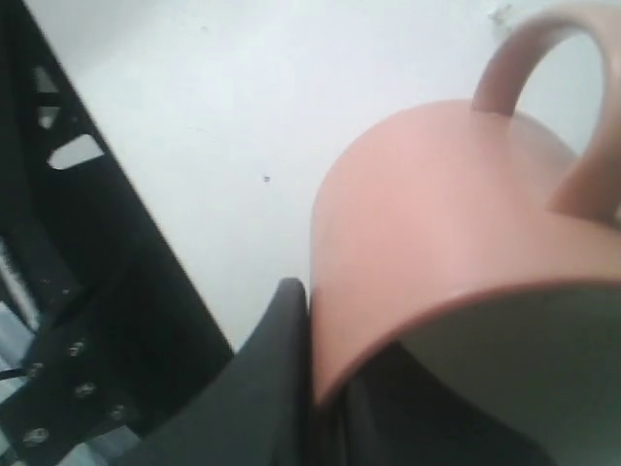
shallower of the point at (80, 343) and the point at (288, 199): the point at (288, 199)
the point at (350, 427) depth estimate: 6.6 cm
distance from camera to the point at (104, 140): 27.9 cm
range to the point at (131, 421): 31.8 cm
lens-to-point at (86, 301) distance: 31.7 cm
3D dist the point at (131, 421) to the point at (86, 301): 8.4 cm
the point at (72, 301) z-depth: 32.3 cm
